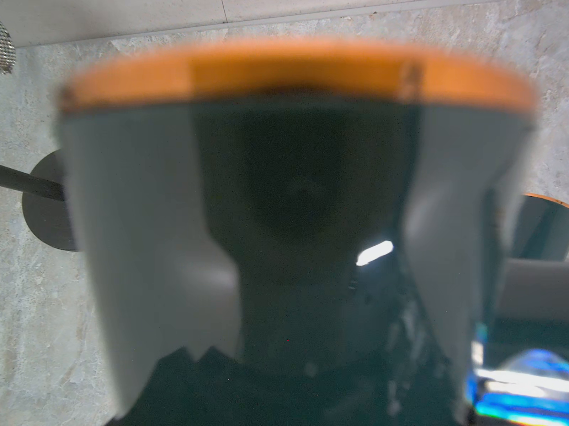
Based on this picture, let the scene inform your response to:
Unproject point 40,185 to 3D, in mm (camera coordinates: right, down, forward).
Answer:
(-232, -25, 236)

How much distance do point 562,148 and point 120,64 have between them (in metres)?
0.53

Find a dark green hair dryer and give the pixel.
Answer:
[293, 185]

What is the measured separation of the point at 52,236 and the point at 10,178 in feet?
0.23

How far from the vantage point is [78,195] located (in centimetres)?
23.7

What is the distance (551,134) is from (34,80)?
2.058 ft

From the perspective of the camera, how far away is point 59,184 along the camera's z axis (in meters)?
0.26

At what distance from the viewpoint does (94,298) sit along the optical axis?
0.26 meters

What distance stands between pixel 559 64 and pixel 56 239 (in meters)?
0.63

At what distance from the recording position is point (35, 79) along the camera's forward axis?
0.30 metres

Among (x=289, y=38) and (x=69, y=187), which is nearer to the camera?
(x=69, y=187)

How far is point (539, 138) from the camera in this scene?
0.28 meters

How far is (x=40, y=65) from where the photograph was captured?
304 millimetres

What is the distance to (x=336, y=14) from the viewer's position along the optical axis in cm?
30.8

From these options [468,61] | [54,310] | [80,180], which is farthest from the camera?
[468,61]

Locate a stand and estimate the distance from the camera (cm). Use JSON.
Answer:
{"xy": [48, 217], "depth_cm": 26.6}

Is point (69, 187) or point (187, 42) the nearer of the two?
point (69, 187)

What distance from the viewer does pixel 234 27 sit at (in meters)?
0.31

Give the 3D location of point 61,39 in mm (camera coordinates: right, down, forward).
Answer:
(-271, -198, 309)
